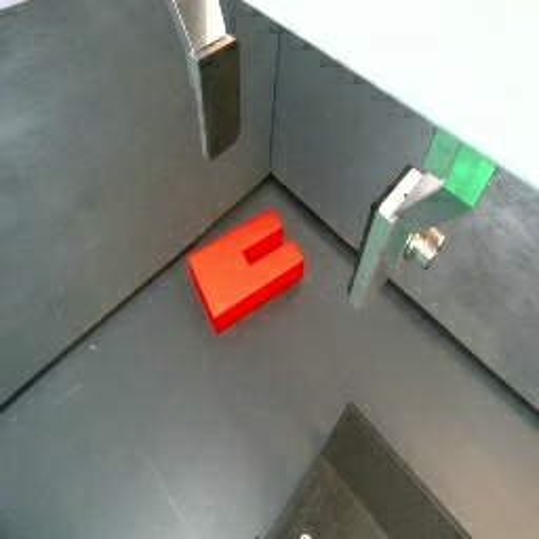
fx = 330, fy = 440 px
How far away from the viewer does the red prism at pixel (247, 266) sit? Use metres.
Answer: It's roughly 0.325 m from the lens.
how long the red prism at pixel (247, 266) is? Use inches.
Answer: Around 3.8 in, longest side.
